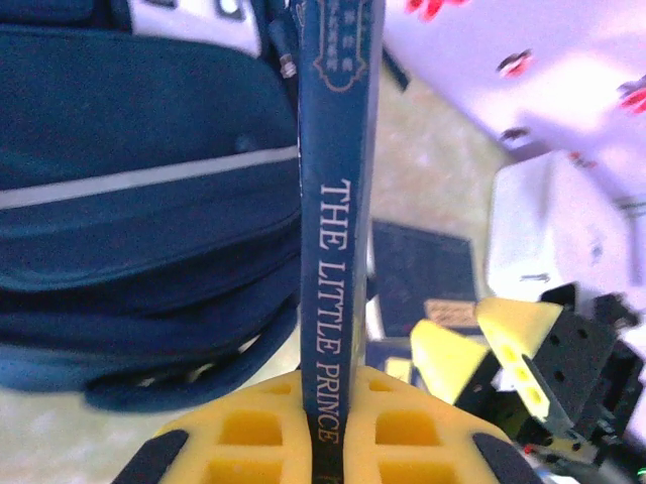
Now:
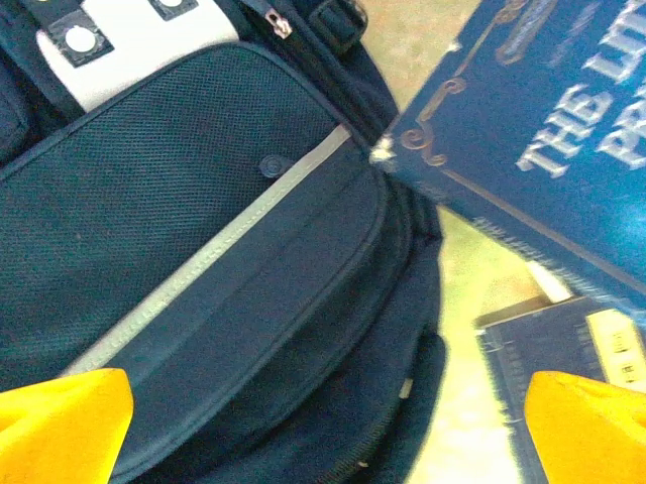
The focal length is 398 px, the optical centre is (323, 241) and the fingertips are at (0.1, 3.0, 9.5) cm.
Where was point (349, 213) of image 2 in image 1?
[285, 197]
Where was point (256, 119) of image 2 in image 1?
[247, 110]
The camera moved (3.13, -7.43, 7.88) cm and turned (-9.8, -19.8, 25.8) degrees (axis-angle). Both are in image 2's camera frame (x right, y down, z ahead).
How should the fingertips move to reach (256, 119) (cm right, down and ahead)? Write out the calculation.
In image 1: (247, 110)
Lens distortion: small
Corrected for the turn = (247, 110) rotated by (9.8, 19.8, -25.8) degrees = (314, 55)
Shift in y = 55 - 119 = -64 px
Pixels from centre = 55 - 241 = -186 px
Depth = (focal length × move down - pixels from centre × move ahead) / shift = (398 × (-7.43) - (-186) × 7.88) / (-64) = (-2957.14 - (-1465.68)) / (-64) = -1491.46 / (-64) = 23.3 cm
Right of the camera = (x - centre x) × depth / focal length = (256 - 323) × 23.3 / 398 = -3.9 cm
Down from the camera = (y - centre y) × depth / focal length = (119 - 241) × 23.3 / 398 = -7.1 cm
Offset = (right, down, depth) - fingertips = (-3.9, -7.1, 23.3) - (0.1, 3.0, 9.5) = (-4.0, -10.1, 13.8) cm
Between the fingers? no
